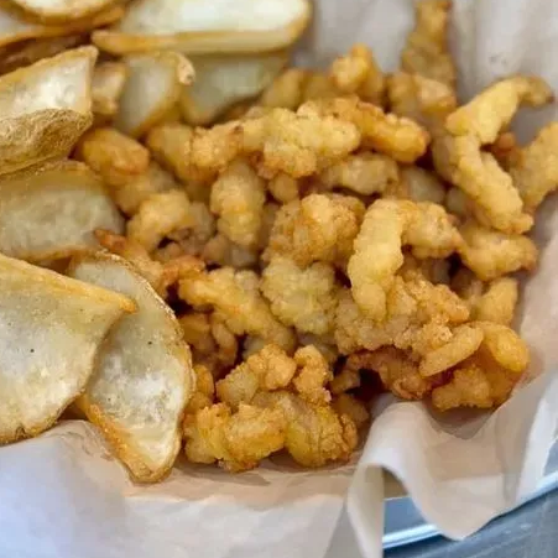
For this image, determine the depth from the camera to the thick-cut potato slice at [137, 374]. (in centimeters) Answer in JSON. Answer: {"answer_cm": 41.7}
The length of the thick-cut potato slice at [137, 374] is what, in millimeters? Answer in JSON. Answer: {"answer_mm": 63}
